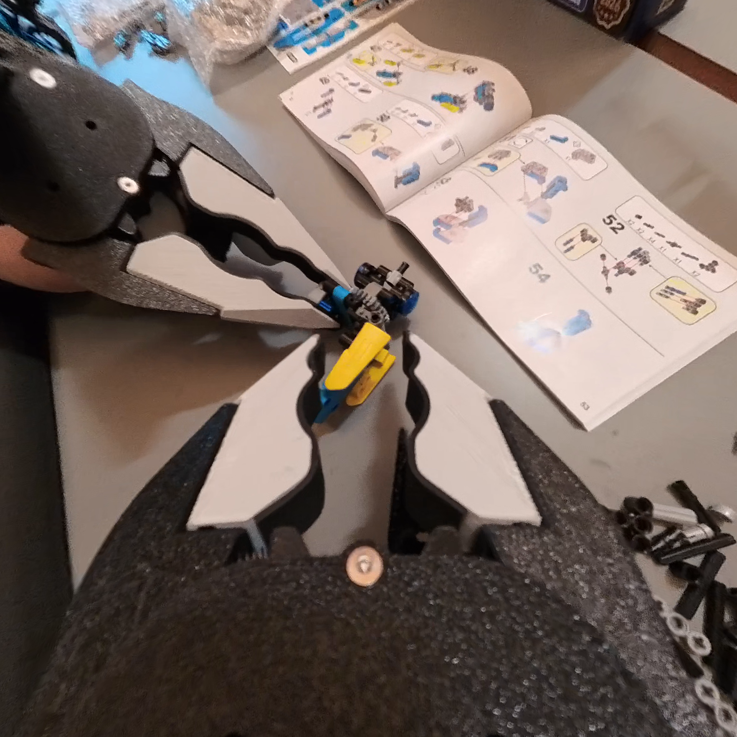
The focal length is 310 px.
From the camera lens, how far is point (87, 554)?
0.601 ft

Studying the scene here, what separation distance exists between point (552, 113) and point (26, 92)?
0.972ft

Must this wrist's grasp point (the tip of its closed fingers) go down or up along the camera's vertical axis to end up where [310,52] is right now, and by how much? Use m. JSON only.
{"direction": "up", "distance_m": 0.295}

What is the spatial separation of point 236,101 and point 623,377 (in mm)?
398

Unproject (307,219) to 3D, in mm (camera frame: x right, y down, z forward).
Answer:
(-47, -114, 237)

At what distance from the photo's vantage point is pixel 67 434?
213 mm

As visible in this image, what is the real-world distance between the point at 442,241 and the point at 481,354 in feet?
0.247

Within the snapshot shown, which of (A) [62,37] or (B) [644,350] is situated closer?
(B) [644,350]

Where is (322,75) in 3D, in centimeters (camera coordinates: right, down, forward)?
(-4.2, -26.9, 28.3)

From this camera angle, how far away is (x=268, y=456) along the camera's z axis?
76 millimetres

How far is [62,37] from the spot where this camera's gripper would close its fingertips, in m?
0.541

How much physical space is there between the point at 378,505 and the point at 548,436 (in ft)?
0.312

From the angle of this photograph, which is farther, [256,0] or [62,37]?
[62,37]

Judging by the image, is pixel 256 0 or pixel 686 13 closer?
pixel 686 13

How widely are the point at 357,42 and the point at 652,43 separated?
9.51 inches

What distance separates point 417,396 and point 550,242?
5.95 inches

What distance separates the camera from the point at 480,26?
0.269 metres

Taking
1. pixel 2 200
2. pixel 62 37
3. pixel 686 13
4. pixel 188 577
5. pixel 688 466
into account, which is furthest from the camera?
pixel 62 37

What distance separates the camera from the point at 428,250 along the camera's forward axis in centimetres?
19.4

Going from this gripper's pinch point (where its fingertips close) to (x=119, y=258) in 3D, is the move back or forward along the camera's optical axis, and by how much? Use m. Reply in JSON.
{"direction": "back", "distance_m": 0.019}

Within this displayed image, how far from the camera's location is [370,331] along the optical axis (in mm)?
154

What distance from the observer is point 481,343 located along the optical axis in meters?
0.181

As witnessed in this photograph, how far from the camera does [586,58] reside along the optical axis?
0.235 m

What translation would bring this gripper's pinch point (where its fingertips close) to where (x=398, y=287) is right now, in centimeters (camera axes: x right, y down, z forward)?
(1.8, -3.2, 2.7)

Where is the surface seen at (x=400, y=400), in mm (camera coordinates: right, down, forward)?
(18, 19, 179)

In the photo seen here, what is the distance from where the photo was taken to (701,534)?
5.16 inches

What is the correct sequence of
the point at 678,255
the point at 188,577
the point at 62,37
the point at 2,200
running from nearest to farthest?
1. the point at 188,577
2. the point at 2,200
3. the point at 678,255
4. the point at 62,37
